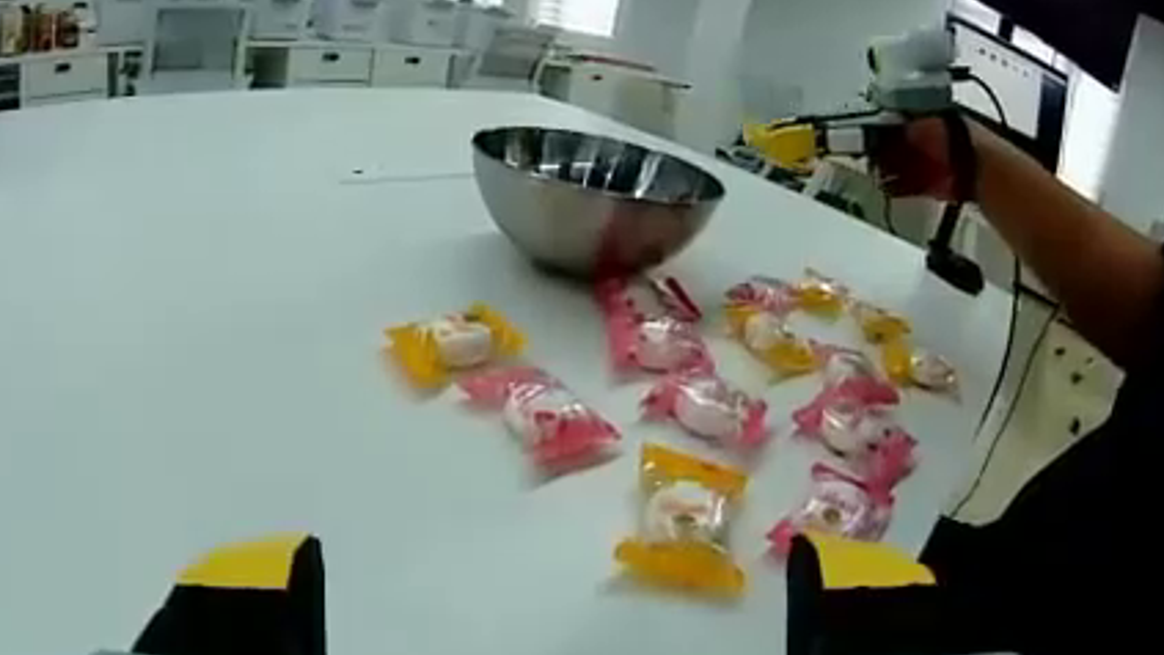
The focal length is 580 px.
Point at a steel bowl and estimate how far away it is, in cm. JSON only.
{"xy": [598, 207], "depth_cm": 36.5}
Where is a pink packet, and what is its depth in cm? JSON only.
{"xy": [568, 436], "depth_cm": 25.6}
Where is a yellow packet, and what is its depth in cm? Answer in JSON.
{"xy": [678, 551], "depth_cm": 20.1}
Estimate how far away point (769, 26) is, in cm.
480.3
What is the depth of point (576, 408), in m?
0.270
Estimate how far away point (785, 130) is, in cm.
44.8
